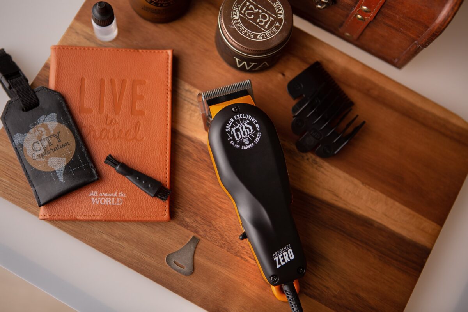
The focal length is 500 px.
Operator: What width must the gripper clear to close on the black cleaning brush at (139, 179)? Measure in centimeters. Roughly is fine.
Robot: About 1 cm.
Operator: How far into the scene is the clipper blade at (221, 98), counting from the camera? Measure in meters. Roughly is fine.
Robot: About 0.39 m.
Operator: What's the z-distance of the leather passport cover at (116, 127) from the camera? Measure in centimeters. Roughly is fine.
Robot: About 41 cm.
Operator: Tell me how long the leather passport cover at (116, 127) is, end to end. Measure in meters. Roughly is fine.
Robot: About 0.14 m.
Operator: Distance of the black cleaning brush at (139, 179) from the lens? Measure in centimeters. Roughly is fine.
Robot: About 39 cm.
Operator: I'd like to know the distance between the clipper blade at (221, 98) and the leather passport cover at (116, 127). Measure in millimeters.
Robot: About 90 mm.
